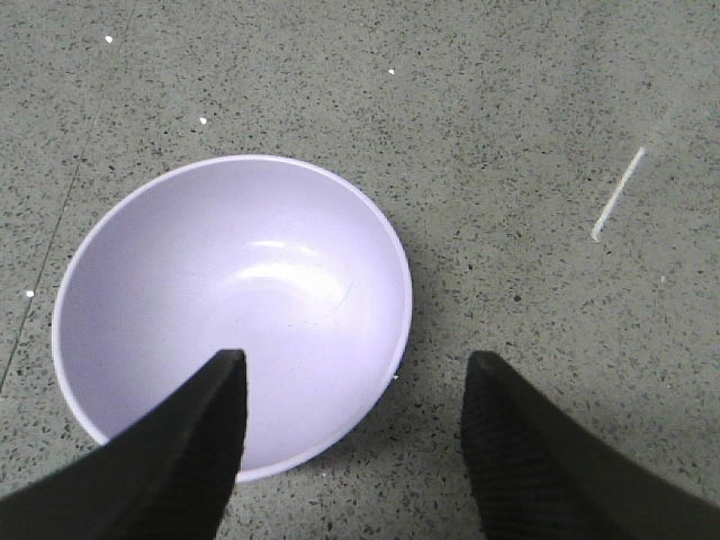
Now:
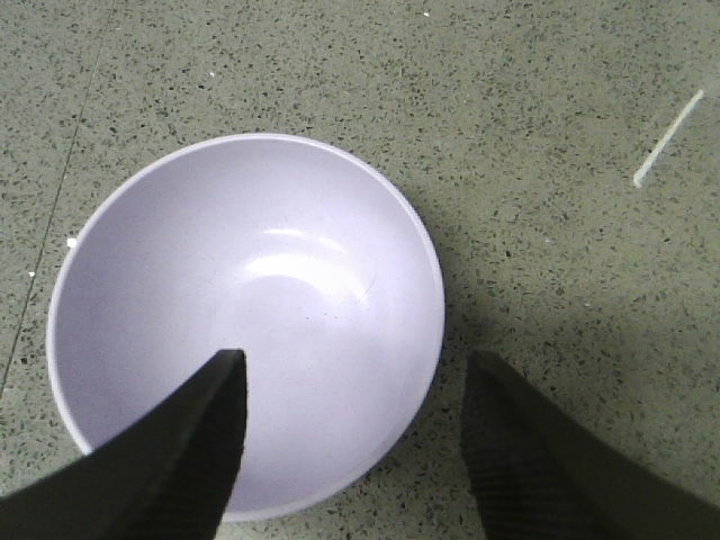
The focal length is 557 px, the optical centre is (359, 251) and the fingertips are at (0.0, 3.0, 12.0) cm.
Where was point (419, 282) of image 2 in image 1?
[391, 290]
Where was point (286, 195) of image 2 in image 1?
[272, 211]
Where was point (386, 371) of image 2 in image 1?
[361, 370]
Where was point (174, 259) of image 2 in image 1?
[168, 271]
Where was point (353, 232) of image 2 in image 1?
[332, 243]
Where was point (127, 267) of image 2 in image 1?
[125, 275]
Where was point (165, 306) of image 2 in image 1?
[160, 314]
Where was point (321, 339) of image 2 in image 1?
[302, 342]
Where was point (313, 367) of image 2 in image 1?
[295, 368]
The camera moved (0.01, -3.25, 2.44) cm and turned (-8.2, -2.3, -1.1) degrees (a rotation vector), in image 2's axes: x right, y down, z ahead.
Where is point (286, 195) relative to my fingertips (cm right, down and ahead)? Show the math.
Match in image 1: (272, 211)
Lens distortion: small
Corrected for the turn = (272, 211) rotated by (8.2, 2.3, 1.1) degrees = (295, 128)
Parallax in y = 128 − 195 = -67 px
Pixels from centre = 128 − 251 = -123 px
Depth = (focal length × move down − pixels from centre × move ahead) / parallax = (557 × (-3.25) − (-123) × 2.44) / (-67) = (-1810.25 − (-300.12)) / (-67) = -1510.13 / (-67) = 22.5 cm
Right of the camera = (x − centre x) × depth / focal length = (286 − 359) × 22.5 / 557 = -2.9 cm
Down from the camera = (y − centre y) × depth / focal length = (195 − 251) × 22.5 / 557 = -2.3 cm
Offset = (right, down, depth) − fingertips = (-2.9, -2.3, 22.5) − (0.0, 3.0, 12.0) = (-2.9, -5.3, 10.5) cm
Is that point where the fingertips would close? no
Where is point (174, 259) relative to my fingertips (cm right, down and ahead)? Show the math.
Match in image 1: (168, 271)
Lens distortion: small
Corrected for the turn = (168, 271) rotated by (8.2, 2.3, 1.1) degrees = (192, 188)
Parallax in y = 188 − 259 = -71 px
Pixels from centre = 188 − 251 = -63 px
Depth = (focal length × move down − pixels from centre × move ahead) / parallax = (557 × (-3.25) − (-63) × 2.44) / (-71) = (-1810.25 − (-153.72)) / (-71) = -1656.53 / (-71) = 23.3 cm
Right of the camera = (x − centre x) × depth / focal length = (174 − 359) × 23.3 / 557 = -7.7 cm
Down from the camera = (y − centre y) × depth / focal length = (259 − 251) × 23.3 / 557 = 0.3 cm
Offset = (right, down, depth) − fingertips = (-7.7, 0.3, 23.3) − (0.0, 3.0, 12.0) = (-7.7, -2.7, 11.3) cm
Is that point where the fingertips would close? no
